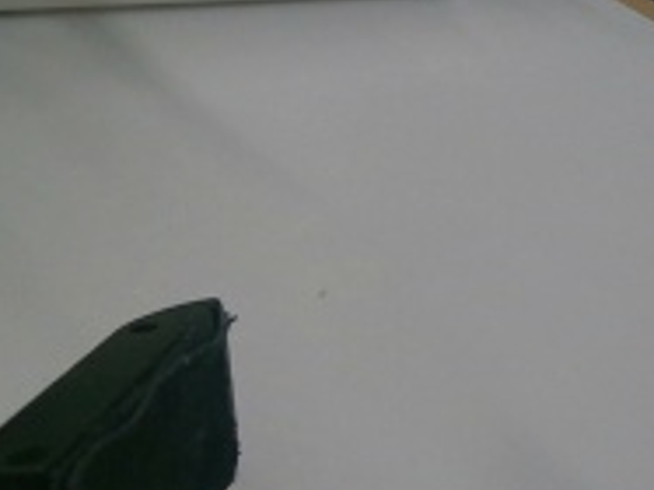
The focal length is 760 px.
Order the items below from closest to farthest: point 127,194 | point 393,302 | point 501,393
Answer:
point 501,393 < point 393,302 < point 127,194

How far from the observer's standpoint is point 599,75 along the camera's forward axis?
399mm

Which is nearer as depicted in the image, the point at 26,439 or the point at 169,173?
the point at 26,439

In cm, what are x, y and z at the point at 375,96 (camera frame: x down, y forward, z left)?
(-6.5, 34.1, -2.3)

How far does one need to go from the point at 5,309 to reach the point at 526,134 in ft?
0.713

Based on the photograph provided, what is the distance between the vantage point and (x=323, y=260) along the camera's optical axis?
0.250 m

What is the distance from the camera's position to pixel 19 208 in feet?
0.828

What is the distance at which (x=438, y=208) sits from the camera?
0.281m

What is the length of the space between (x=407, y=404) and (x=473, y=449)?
0.022 metres

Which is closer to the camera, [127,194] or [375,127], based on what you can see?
[127,194]

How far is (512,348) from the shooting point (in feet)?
0.746

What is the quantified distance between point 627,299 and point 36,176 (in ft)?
0.655

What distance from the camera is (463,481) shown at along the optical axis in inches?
7.41

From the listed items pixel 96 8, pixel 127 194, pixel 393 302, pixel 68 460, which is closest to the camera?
pixel 68 460

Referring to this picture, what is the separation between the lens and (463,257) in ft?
0.851

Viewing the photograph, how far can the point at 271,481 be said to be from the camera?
0.605ft

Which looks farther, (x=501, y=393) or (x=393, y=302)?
(x=393, y=302)

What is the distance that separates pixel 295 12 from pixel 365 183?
148 mm

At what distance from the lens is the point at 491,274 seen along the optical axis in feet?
0.835

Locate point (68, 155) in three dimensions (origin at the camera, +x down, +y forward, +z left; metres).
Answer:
(-0.029, 0.277, 0.083)

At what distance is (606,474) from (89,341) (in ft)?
0.466

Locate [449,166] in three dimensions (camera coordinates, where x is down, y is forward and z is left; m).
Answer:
(-0.032, 0.306, -0.050)

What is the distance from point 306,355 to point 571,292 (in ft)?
0.318
